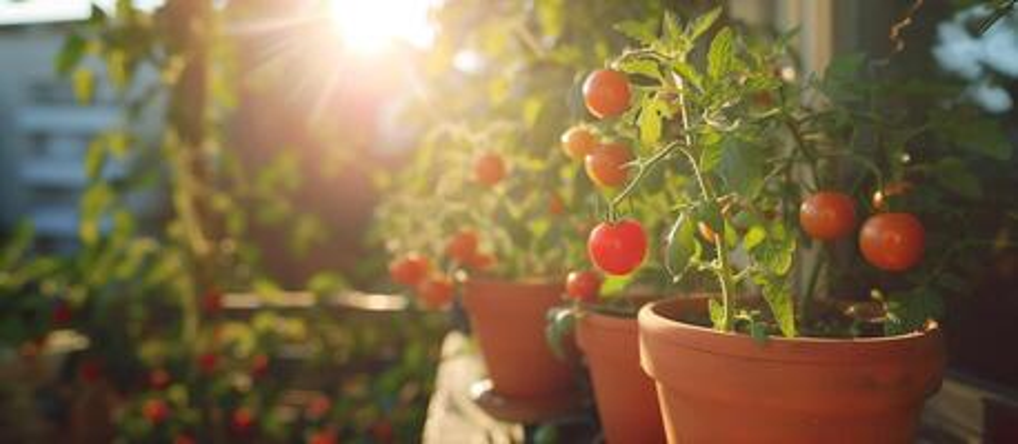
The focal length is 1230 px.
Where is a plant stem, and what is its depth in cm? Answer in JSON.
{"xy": [710, 198], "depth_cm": 82.3}
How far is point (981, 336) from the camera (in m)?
1.219
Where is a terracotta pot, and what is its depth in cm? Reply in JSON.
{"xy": [516, 336], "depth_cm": 134.4}
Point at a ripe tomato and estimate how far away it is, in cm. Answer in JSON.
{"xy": [892, 240], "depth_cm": 86.0}
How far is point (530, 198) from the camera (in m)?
1.318
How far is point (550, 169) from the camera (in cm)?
131.1
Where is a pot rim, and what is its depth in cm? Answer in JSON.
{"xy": [774, 342], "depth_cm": 83.8}
